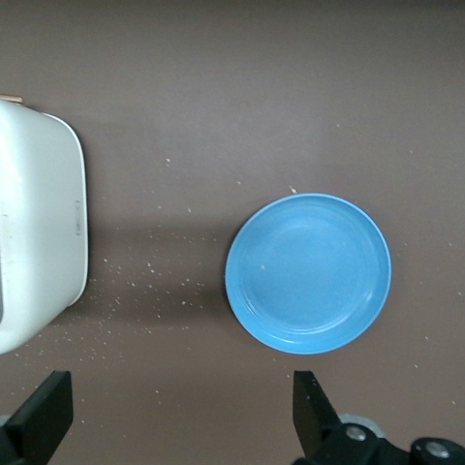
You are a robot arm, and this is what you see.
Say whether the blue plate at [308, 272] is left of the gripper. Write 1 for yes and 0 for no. 0
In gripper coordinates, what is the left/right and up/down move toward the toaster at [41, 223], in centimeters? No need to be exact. left by 13 centimeters / up by 6 centimeters
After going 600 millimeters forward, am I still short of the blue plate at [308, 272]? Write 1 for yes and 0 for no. 0
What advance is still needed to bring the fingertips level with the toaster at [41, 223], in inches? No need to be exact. 6 inches
